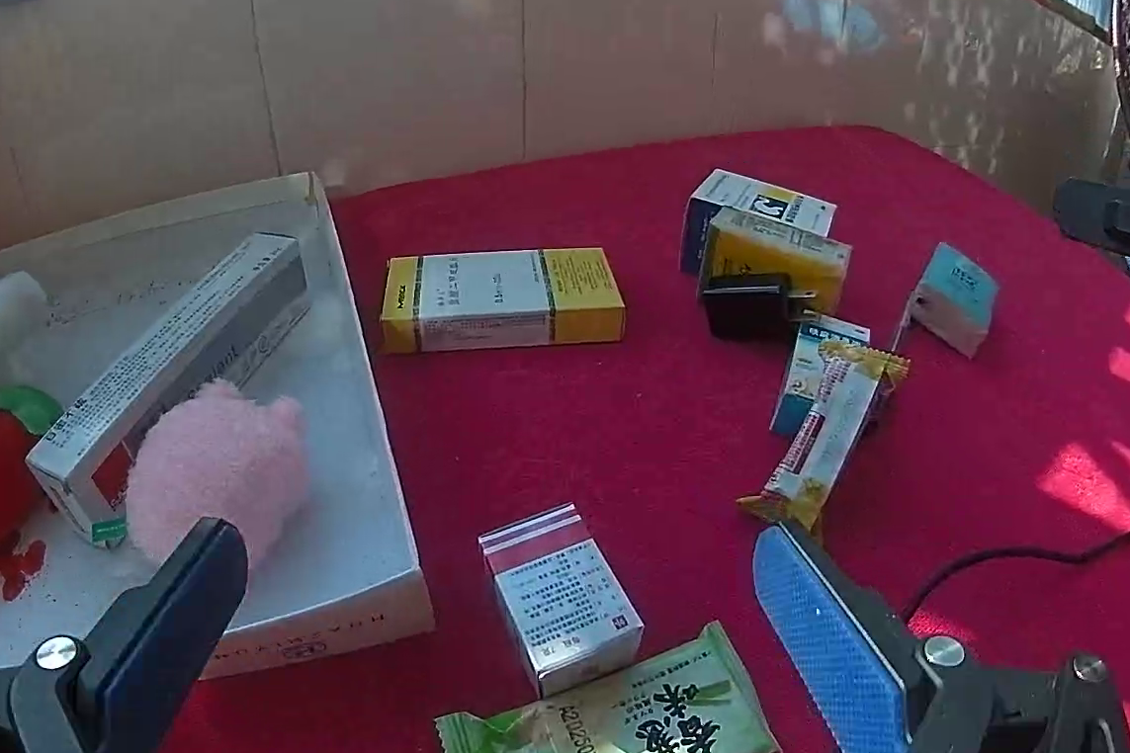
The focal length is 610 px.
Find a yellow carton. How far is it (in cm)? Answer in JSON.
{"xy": [531, 294], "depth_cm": 29.2}
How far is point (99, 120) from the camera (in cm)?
33.4
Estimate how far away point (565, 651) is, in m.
0.147
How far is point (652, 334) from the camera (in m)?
0.300
